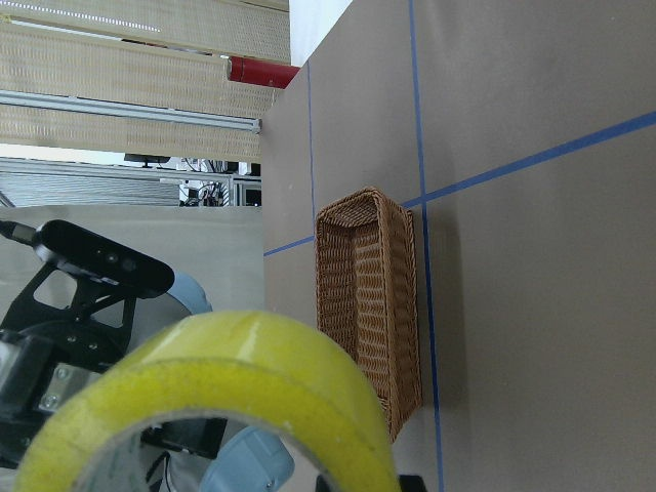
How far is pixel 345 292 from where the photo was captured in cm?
81.8

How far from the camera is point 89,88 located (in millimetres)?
1648

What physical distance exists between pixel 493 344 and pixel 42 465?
491mm

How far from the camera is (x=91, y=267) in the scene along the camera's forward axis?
293 millimetres

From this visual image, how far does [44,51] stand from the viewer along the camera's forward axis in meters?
1.585

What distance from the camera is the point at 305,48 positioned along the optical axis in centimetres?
132.6

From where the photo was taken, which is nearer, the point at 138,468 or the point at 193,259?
the point at 138,468

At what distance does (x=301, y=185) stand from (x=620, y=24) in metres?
0.762

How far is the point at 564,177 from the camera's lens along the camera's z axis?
442 millimetres

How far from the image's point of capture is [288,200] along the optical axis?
1173 millimetres

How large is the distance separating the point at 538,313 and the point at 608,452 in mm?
132

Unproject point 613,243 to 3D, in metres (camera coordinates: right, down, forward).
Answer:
(0.240, -0.001, 0.397)

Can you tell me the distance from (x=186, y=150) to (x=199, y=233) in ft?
1.084

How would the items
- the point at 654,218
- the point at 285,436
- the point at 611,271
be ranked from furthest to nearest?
the point at 611,271, the point at 654,218, the point at 285,436

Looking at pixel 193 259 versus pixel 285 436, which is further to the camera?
pixel 193 259

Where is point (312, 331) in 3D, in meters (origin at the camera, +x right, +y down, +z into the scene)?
(-0.005, 0.026, 0.143)

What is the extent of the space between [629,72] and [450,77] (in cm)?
24.0

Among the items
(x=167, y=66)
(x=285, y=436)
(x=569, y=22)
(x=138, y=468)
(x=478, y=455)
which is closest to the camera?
(x=285, y=436)

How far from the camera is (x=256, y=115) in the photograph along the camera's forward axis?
186.7 cm

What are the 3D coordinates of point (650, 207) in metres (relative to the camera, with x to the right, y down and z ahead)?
(0.252, -0.029, 0.369)

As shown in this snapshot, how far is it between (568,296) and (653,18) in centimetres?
23.8

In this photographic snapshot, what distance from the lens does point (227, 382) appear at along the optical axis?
10.6 cm

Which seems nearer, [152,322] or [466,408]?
[152,322]
